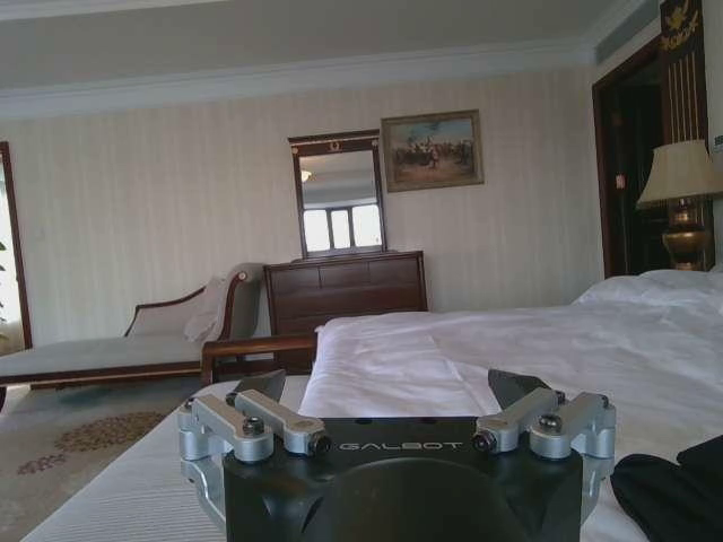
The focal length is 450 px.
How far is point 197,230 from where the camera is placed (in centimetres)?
365.7

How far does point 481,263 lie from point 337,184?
1.349 m

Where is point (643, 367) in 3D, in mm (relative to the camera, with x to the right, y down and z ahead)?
(506, 163, 803)

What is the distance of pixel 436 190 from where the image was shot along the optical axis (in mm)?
3653

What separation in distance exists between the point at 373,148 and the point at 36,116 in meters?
2.757

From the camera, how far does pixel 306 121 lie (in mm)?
3627

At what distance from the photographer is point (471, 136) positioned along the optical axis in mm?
3626

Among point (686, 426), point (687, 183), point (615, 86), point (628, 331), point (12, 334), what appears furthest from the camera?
point (12, 334)

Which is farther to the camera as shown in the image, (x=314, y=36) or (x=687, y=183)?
(x=314, y=36)

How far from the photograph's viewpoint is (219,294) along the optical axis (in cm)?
319.9

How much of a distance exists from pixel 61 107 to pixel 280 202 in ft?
6.331

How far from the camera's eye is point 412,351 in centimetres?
106.7

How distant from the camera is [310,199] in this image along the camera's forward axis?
3.615 m

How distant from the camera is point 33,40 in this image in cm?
284.7

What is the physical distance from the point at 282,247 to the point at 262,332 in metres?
0.706

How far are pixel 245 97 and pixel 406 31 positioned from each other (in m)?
1.369

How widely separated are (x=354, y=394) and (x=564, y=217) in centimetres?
338.2

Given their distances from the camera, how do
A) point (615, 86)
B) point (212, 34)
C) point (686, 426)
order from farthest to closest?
point (615, 86) > point (212, 34) > point (686, 426)

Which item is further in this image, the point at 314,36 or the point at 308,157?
the point at 308,157

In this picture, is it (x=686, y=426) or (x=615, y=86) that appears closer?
(x=686, y=426)

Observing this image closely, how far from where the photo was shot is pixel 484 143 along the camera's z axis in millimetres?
3639

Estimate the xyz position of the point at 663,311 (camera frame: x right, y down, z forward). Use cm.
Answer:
(85.9, 9.6, 127.0)

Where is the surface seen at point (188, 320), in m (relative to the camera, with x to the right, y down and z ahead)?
(-1.369, 0.330, 3.461)
